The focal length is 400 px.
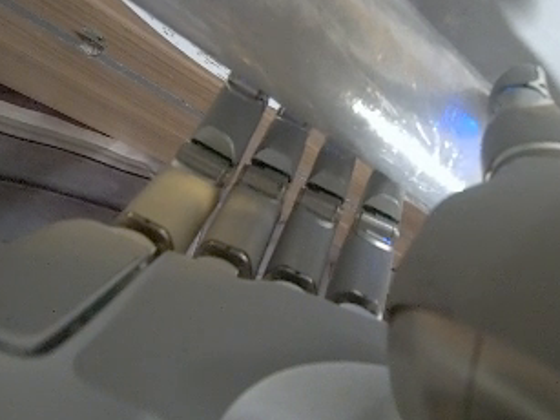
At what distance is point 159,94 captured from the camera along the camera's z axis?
0.357m

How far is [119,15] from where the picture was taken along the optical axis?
253 mm

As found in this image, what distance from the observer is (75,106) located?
50.7 centimetres

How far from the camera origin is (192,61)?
272 mm

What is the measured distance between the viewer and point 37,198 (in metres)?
0.552

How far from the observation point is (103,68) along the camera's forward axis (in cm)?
34.8

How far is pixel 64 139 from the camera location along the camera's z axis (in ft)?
1.877

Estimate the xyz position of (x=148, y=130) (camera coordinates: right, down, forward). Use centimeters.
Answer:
(-14.0, -8.3, 48.3)

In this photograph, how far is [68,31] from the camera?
1.005ft
